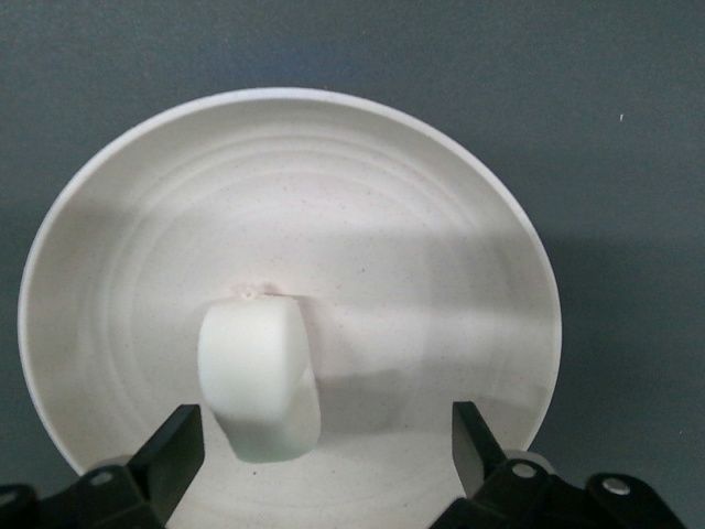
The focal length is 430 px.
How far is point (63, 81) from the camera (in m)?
0.151
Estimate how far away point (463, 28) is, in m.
0.150
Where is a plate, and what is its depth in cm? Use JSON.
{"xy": [441, 231], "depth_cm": 16.6}
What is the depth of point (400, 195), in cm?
16.1
